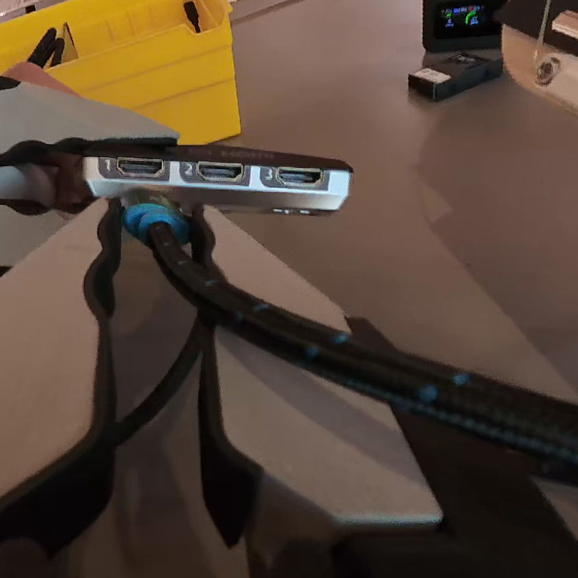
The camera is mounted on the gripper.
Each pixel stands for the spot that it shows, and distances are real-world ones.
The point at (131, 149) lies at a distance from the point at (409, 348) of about 16.8 centimeters.
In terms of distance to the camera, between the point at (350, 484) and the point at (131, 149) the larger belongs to the point at (131, 149).
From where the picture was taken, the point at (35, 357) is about 7.9 centimeters away.
